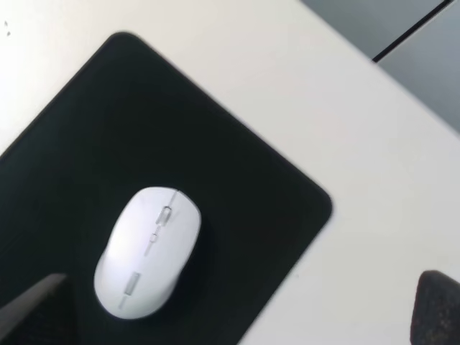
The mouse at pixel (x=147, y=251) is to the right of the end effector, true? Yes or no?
No.
